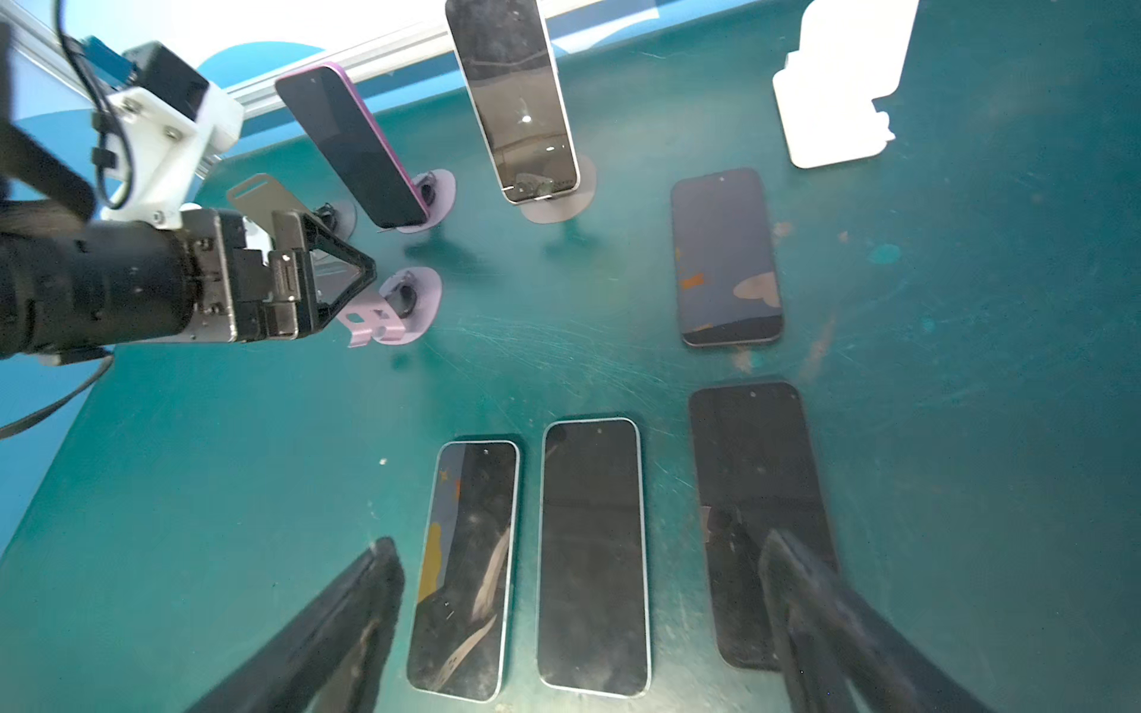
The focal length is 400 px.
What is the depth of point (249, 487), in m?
0.373
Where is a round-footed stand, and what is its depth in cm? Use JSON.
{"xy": [548, 211], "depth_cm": 39.7}
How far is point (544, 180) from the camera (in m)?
0.347
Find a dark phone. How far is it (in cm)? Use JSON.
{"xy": [758, 483], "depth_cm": 24.5}
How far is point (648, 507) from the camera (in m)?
0.265
